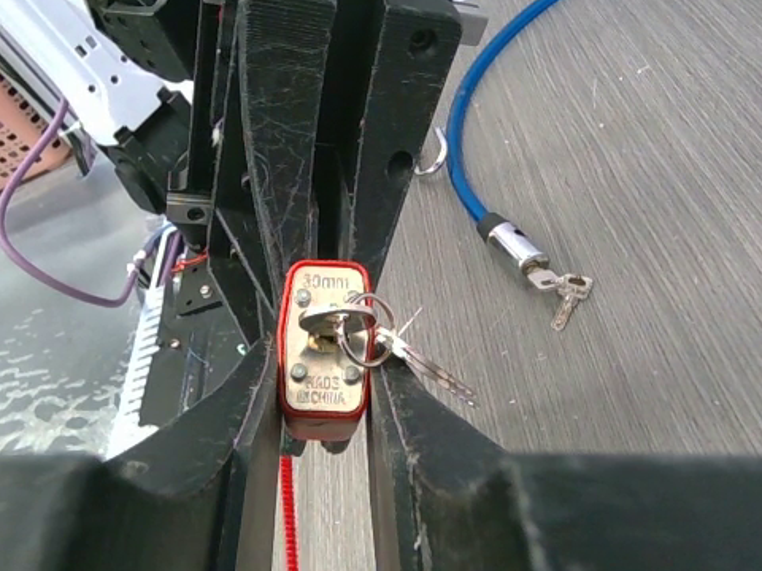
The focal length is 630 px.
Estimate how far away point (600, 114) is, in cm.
48.3
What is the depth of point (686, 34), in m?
0.497
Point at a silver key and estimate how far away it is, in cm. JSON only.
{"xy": [386, 338], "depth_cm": 12.2}
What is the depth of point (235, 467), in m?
0.080
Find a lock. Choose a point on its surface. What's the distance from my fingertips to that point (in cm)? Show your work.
Where the fingertips would meet: pixel (325, 353), depth ≈ 14.9 cm
Lock: pixel (323, 397), depth ≈ 11.7 cm
Forward = object depth − fingertip depth = 11.7 − 14.9 = -3.2 cm
Right of the fingertips ≈ 0.0 cm
Down from the fingertips ≈ 0.4 cm
Straight-line distance = √(forward² + right² + down²) = √((-3.2)² + 0.0² + 0.4²) = 3.2 cm
